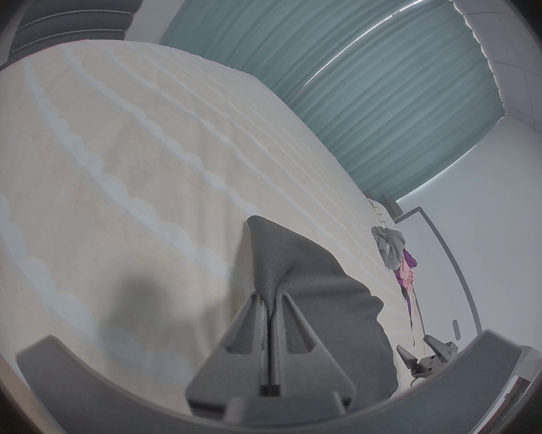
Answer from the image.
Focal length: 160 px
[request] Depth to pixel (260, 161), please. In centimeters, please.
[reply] approximately 23.9 cm
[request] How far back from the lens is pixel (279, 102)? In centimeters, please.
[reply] approximately 89.4 cm
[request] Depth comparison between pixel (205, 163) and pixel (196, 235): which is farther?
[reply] pixel (205, 163)
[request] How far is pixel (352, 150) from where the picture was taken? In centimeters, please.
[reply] approximately 142.1 cm
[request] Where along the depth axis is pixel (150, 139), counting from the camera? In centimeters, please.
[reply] approximately 11.2 cm
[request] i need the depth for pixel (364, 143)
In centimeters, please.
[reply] approximately 134.2 cm
